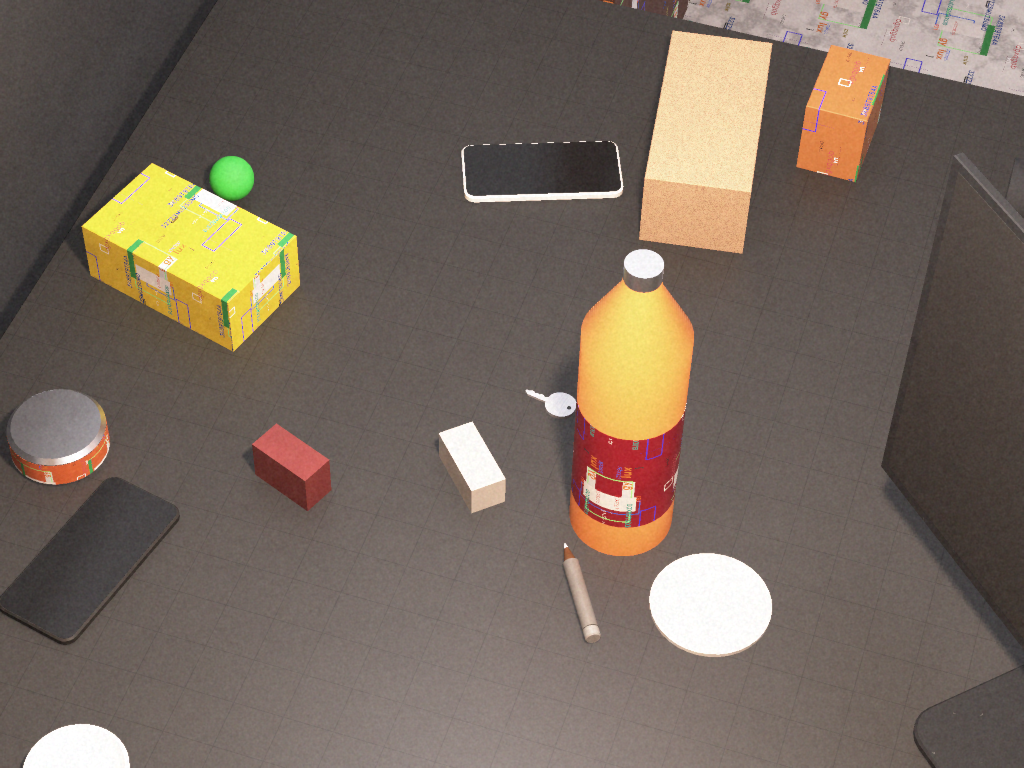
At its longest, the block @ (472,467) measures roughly 8 cm.
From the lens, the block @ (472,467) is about 190 cm away.
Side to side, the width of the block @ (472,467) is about 4 cm.
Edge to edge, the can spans 8 cm.
